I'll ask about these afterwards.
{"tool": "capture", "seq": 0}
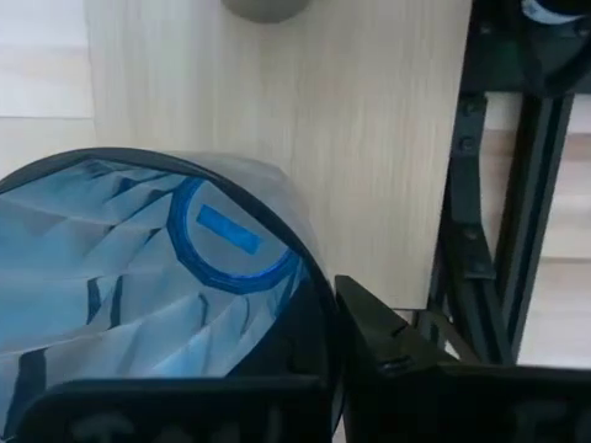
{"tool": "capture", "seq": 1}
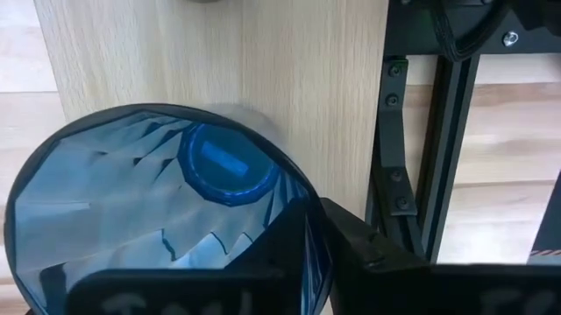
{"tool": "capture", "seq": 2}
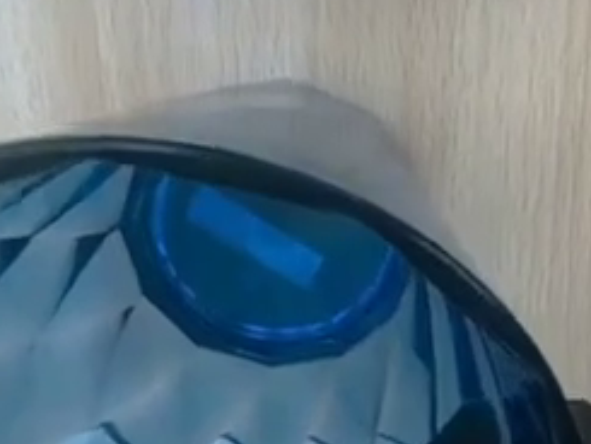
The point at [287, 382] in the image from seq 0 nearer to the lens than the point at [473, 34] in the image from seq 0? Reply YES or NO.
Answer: YES.
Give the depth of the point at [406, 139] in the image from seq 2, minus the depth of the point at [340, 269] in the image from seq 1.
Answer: 3.8 inches.
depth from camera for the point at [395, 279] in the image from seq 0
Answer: Approx. 9.9 inches.
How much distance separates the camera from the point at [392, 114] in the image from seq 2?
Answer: Approx. 7.0 inches.
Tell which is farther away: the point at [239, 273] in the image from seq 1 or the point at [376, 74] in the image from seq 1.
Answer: The point at [376, 74] in the image from seq 1.
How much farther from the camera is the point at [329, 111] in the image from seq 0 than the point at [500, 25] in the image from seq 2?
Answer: 1.9 inches.
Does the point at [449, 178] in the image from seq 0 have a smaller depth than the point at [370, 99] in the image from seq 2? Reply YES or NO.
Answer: NO.
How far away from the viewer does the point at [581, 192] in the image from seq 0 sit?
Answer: Approx. 11.2 inches.
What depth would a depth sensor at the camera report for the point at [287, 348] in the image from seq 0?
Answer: Approx. 2.6 inches.
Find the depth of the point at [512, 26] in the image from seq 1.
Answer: Approx. 7.4 inches.
